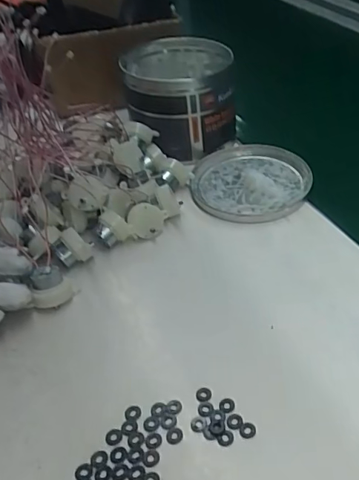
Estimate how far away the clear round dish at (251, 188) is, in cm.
52.7
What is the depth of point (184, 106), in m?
0.524
